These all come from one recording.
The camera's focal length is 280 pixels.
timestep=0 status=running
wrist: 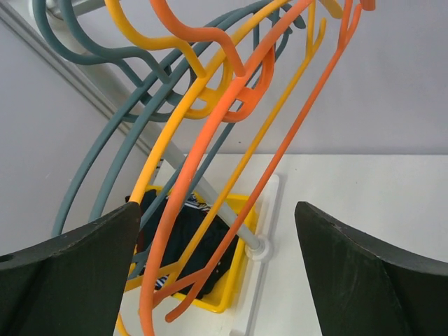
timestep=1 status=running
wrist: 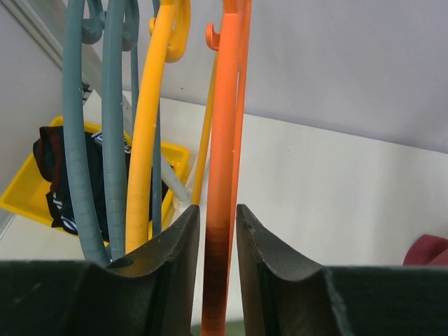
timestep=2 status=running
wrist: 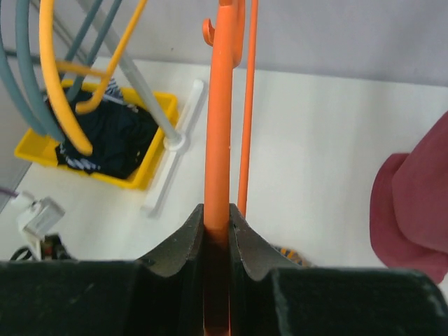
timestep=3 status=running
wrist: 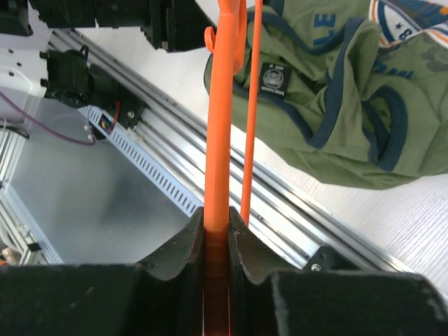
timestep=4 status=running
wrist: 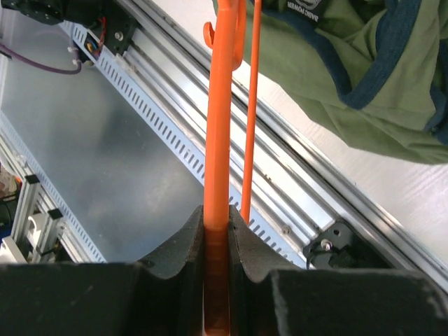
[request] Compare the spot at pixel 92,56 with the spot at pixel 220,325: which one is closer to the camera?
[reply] The spot at pixel 220,325 is closer to the camera.
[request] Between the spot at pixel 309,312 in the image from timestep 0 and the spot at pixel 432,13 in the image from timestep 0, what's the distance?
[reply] About 50.2 centimeters, straight-line.
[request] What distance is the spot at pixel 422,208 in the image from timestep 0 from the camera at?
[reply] 51.7 centimeters, roughly.
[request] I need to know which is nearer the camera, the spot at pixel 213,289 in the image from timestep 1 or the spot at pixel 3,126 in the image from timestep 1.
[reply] The spot at pixel 213,289 in the image from timestep 1 sits closer.
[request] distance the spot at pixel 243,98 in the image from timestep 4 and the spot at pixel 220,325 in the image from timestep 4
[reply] 30.2 centimeters
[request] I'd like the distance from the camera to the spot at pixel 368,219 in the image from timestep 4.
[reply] Its depth is about 31.0 centimeters.
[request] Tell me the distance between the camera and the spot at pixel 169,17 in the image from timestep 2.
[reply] It's 66.1 centimeters away.
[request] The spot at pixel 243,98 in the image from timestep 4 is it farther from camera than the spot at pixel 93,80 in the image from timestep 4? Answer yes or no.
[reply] no
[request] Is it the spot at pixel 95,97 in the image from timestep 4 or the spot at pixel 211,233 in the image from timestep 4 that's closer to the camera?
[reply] Should be the spot at pixel 211,233 in the image from timestep 4.
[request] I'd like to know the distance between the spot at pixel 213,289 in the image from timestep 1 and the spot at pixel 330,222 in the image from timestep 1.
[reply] They're about 49.4 centimeters apart.
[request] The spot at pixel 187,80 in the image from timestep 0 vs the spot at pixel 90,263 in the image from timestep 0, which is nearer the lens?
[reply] The spot at pixel 90,263 in the image from timestep 0, I think.
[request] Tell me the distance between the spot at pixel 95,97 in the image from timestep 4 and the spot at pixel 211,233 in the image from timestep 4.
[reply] 50.6 centimeters
